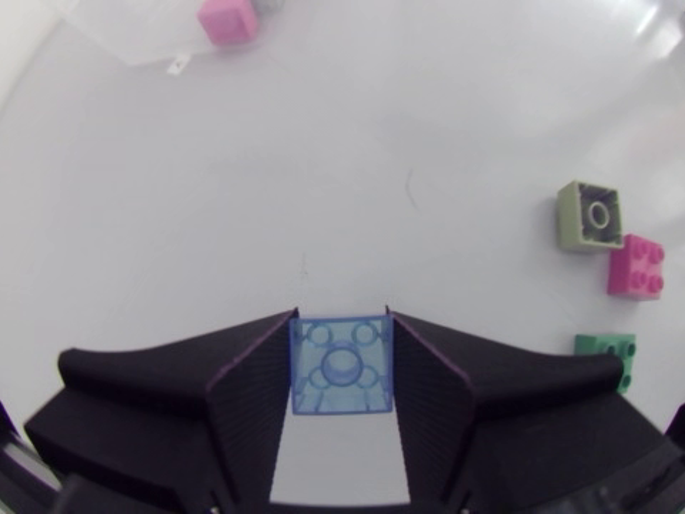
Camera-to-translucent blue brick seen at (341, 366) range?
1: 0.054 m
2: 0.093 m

2: 0.093 m

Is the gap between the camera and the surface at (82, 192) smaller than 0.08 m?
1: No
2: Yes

1: No

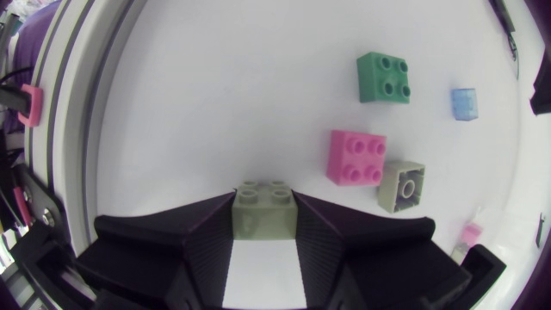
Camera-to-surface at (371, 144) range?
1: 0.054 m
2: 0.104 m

2: 0.104 m

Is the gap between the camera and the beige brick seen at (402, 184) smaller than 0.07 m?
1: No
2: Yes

1: No

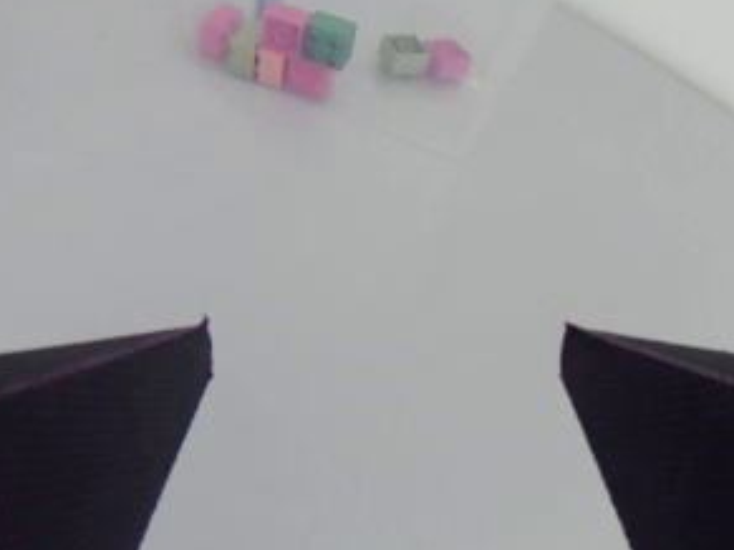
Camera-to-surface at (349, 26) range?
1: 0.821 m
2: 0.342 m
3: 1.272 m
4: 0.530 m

2: 0.342 m

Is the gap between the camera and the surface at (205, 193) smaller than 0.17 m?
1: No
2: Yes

1: No

